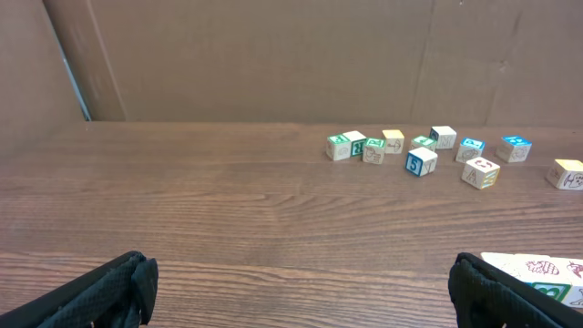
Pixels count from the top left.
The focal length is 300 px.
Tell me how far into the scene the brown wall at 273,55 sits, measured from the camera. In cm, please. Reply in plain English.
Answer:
Looks like 56.9cm.
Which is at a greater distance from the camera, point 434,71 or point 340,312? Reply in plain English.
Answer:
The farther one is point 434,71.
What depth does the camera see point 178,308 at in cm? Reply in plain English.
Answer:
Roughly 26.1cm.
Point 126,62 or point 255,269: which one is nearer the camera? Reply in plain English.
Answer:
Point 255,269 is closer to the camera.
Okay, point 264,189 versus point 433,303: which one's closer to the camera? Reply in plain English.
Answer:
That would be point 433,303.
